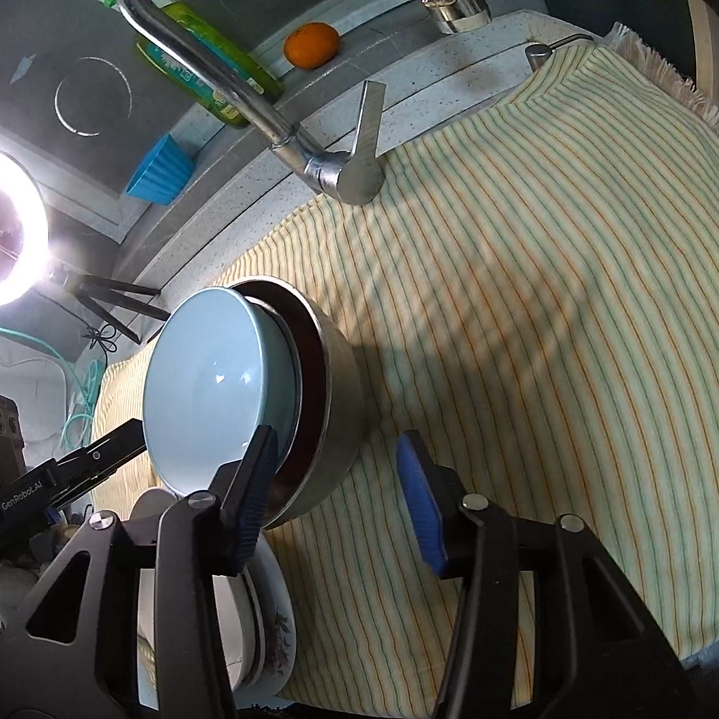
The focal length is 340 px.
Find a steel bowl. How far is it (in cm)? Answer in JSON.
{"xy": [326, 440], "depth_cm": 13.6}
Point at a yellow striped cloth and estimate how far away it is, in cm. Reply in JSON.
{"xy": [550, 293], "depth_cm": 15.6}
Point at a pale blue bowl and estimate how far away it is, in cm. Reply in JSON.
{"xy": [221, 375], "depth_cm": 18.3}
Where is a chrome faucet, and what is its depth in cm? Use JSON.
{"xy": [350, 178], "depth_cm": 23.6}
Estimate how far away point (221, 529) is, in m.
0.069
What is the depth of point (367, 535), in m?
0.178
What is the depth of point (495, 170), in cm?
19.4
